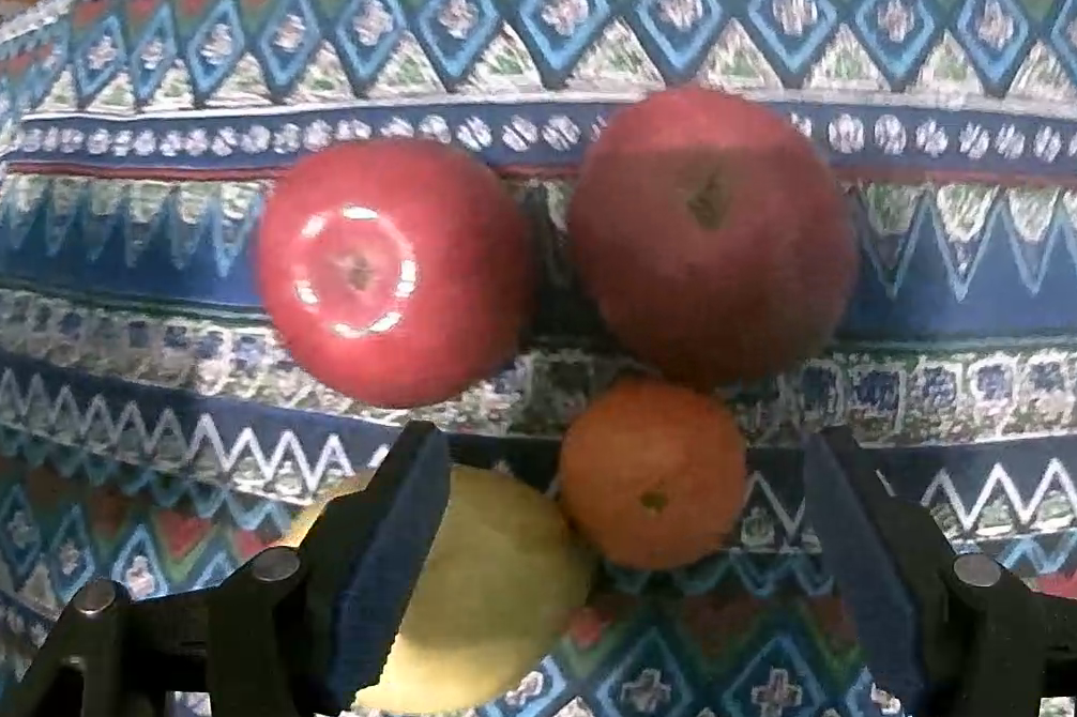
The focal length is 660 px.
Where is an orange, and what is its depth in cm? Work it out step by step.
Location: (653, 464)
Opposite edges: (560, 474), (745, 474)
Size in the image = 745 - 560 = 185 px
Physical size ≈ 4.2 cm
Depth = focal length * physical size / size in the image = 660 * 4.2 / 185 = 15.0 cm
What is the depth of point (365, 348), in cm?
14.1
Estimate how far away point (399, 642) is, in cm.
11.9
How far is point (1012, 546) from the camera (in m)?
0.156
